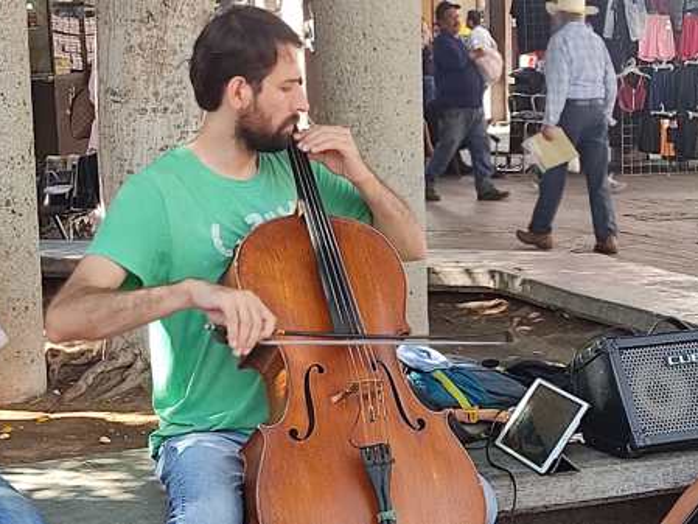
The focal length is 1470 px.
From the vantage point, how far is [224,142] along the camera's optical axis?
11.4 feet

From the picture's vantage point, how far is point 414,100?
6.50 metres

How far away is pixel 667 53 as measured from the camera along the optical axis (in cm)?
1580

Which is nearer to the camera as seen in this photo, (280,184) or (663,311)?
(280,184)

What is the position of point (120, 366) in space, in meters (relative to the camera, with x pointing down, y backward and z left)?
(0.46, -6.57, 1.02)

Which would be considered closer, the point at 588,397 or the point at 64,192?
the point at 588,397

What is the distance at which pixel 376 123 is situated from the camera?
6421 mm

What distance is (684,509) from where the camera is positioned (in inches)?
142

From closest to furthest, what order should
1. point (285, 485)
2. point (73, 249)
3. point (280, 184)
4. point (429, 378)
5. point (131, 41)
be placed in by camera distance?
1. point (285, 485)
2. point (280, 184)
3. point (429, 378)
4. point (131, 41)
5. point (73, 249)

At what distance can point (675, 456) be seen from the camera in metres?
3.93

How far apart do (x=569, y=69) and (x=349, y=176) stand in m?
6.70

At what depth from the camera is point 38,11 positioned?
13.3m

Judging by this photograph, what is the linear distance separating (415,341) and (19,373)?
359 cm

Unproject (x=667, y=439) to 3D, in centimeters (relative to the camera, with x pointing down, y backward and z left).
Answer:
(47, -388, -84)

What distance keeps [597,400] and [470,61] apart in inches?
403

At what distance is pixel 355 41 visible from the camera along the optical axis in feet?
20.8

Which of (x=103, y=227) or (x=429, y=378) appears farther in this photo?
(x=429, y=378)

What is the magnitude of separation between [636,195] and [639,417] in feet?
36.2

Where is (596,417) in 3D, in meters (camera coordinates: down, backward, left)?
(0.42, -3.99, -0.67)

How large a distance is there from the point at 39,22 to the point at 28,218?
301 inches

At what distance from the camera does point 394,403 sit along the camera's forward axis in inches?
121

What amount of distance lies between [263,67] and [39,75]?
10359 mm

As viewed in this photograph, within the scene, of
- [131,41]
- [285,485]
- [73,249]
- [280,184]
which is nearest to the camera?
[285,485]
